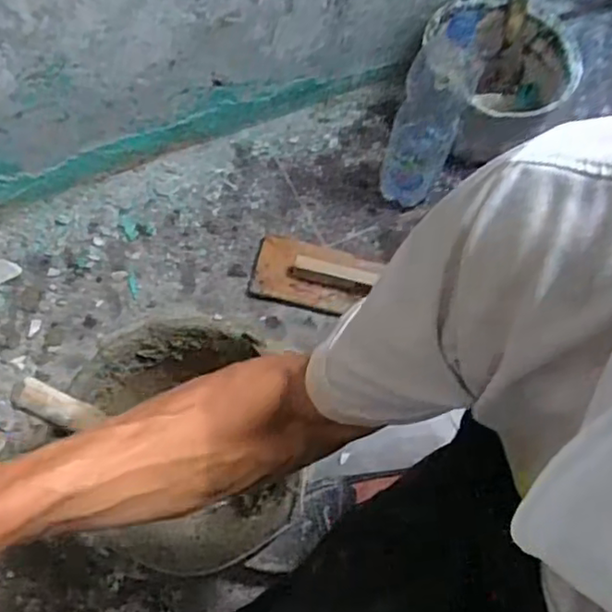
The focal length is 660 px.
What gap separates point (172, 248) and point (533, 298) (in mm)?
771

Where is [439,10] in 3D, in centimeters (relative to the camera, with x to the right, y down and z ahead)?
(20.5, -45.4, 102.0)

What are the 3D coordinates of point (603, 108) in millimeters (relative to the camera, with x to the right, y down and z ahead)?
(525, -349, 1177)

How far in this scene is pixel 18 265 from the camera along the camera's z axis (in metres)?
0.950

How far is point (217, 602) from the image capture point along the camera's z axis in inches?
31.39

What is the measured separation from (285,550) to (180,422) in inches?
16.26

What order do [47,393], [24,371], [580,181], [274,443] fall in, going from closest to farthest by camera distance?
[580,181] → [274,443] → [47,393] → [24,371]

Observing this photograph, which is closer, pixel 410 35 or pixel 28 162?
pixel 28 162

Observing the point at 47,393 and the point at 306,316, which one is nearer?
the point at 47,393

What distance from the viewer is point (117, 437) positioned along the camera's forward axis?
0.418 meters

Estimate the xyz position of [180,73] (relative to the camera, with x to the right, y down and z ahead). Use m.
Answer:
(-0.173, -0.320, 0.913)

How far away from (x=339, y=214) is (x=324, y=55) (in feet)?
0.794

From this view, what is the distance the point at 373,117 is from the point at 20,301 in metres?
0.627

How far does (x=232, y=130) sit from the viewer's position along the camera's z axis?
3.459 feet

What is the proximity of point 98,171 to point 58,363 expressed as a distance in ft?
0.975

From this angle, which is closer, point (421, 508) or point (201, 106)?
point (421, 508)

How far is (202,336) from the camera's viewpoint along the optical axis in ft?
2.513

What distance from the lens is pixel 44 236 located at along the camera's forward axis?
98.0cm

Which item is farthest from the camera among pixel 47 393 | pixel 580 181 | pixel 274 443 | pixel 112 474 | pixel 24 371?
pixel 24 371

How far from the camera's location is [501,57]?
3.505ft

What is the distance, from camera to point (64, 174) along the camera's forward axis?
3.204 feet

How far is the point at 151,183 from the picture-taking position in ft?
3.359

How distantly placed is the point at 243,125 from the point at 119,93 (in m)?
0.222
